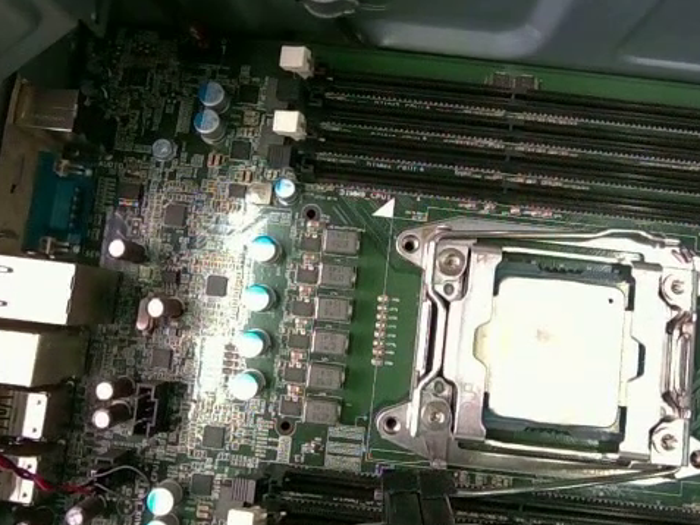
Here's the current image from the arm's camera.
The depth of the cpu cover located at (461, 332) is 17.3 cm.
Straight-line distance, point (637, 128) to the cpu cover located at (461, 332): 8.7 cm.
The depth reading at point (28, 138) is 17.1 cm.
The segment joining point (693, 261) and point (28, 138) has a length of 20.4 cm.
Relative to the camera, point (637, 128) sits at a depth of 18.0 cm.
